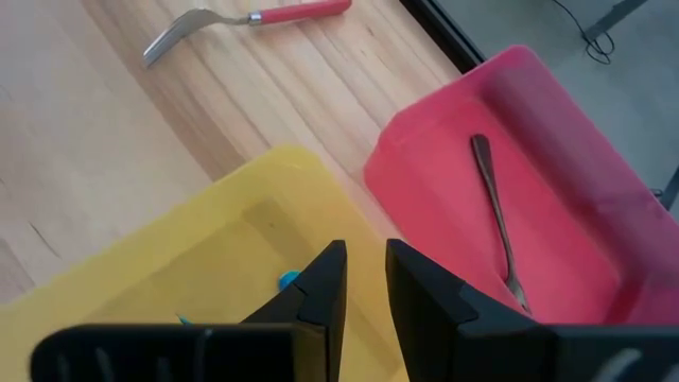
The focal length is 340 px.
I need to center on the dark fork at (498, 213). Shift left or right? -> right
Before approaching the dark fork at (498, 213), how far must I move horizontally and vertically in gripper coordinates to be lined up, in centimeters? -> right by 13.2 cm; down by 6.9 cm
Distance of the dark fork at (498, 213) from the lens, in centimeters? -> 30.4 cm
